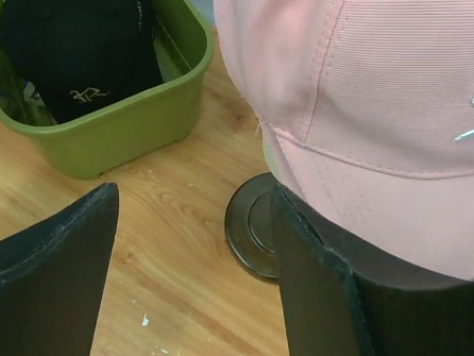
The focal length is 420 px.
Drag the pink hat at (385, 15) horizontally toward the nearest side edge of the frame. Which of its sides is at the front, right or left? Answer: Right.
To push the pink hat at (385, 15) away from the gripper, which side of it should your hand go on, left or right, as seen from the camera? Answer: Left.
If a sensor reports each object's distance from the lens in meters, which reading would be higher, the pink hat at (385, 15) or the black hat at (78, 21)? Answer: The black hat.
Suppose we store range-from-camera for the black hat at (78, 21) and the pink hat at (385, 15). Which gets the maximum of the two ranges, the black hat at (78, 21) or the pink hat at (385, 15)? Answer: The black hat.
